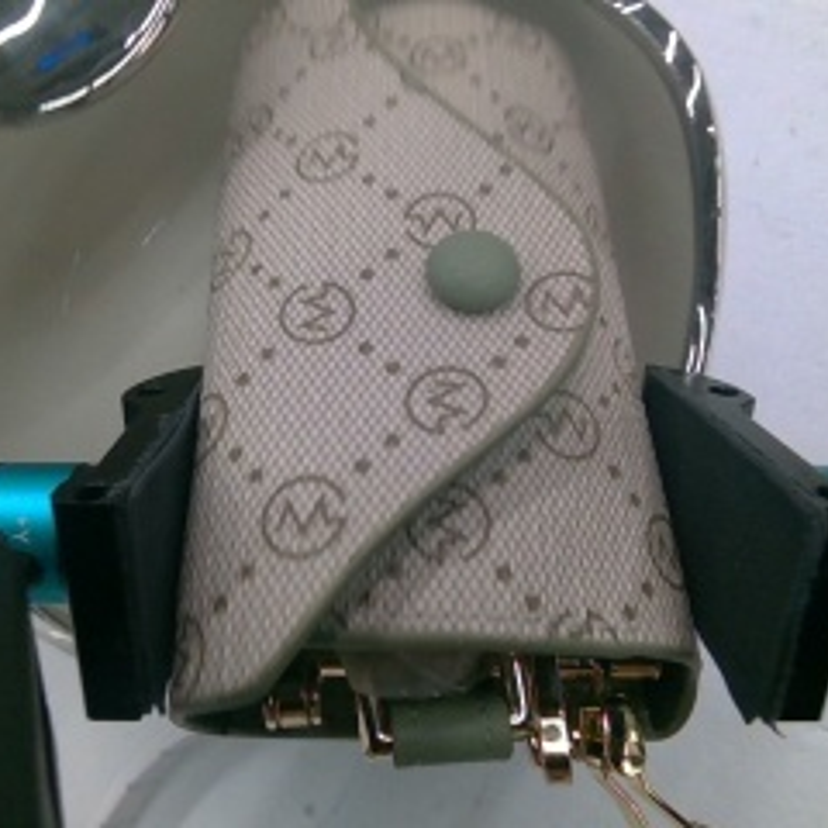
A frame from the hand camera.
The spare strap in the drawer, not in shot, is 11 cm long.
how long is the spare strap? 11 cm
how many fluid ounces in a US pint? 16 fluid ounces
check: width of the round grey-green snap @ (470, 274) < 3 centimetres? Return a boolean. true
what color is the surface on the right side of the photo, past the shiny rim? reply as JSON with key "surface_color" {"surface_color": "white"}
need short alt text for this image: Patterned pouch between black gripper jaws
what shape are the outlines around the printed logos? The logo outlines are circular.
